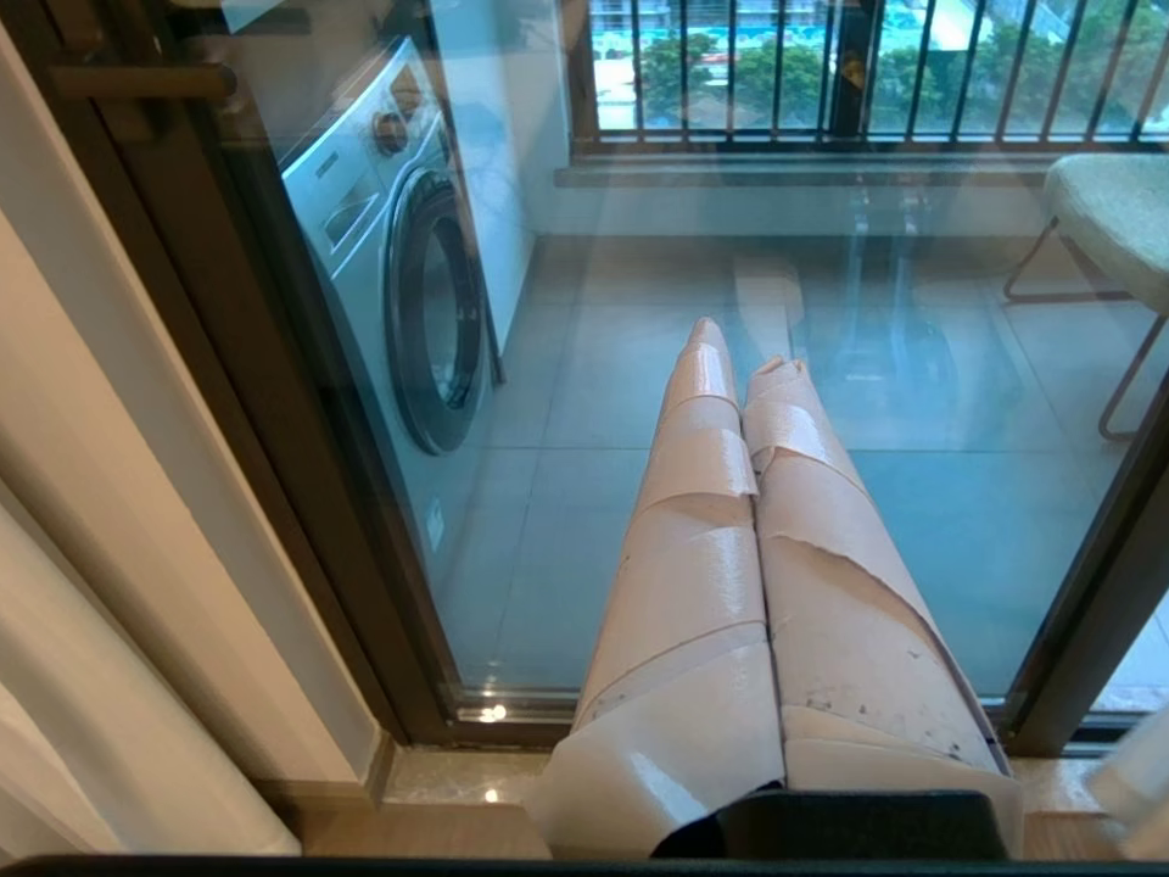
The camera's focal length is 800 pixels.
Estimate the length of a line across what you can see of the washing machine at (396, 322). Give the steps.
Physical span ~ 15.0 cm
Opposite edges: (346, 340), (483, 294)
Apparent span = sqrt((483 - 346)**2 + (340 - 294)**2) = 145 px
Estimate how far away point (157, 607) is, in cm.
84.9
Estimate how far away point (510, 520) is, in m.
1.006
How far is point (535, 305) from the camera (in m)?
0.796
